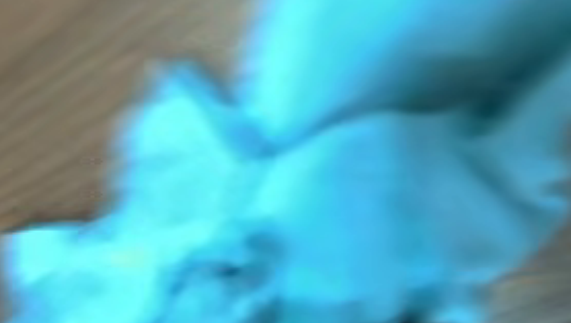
the point at x=134, y=38 depth (from camera): 28 cm
more remote of the point at x=403, y=99 and the point at x=68, y=99: the point at x=68, y=99
the point at x=327, y=299 distance from lens: 27 cm
dist the point at x=68, y=99 to the point at x=389, y=31: 14 cm
